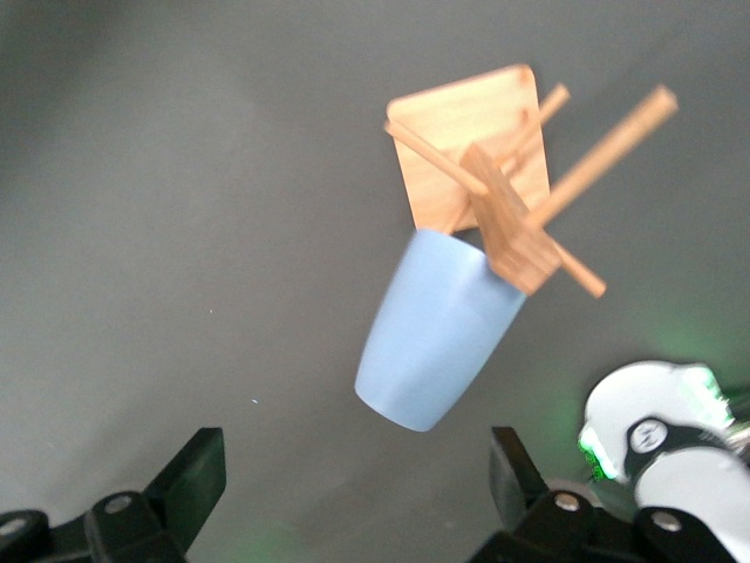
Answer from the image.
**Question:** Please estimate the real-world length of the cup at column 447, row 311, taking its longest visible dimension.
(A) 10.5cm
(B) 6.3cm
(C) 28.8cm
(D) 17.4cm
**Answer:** (A) 10.5cm

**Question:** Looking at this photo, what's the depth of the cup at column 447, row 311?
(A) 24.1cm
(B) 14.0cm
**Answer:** (A) 24.1cm

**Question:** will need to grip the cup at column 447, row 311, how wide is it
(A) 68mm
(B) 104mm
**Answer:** (A) 68mm

